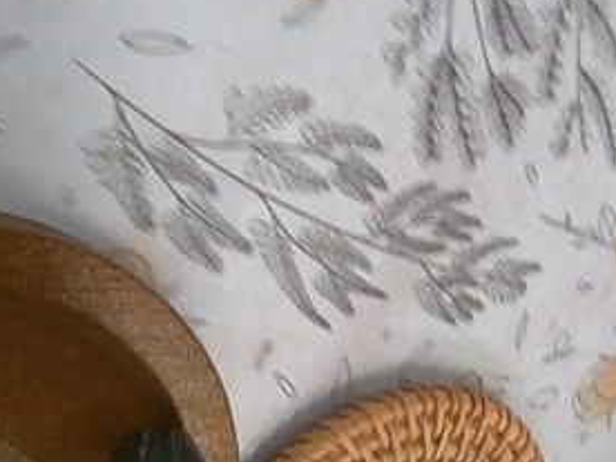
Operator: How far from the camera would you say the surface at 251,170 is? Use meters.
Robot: 0.151 m from the camera.
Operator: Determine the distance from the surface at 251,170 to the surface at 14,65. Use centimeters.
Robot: I get 4.4 cm.
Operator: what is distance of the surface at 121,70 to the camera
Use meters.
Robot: That's 0.134 m.
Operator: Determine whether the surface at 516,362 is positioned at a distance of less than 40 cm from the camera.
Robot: yes
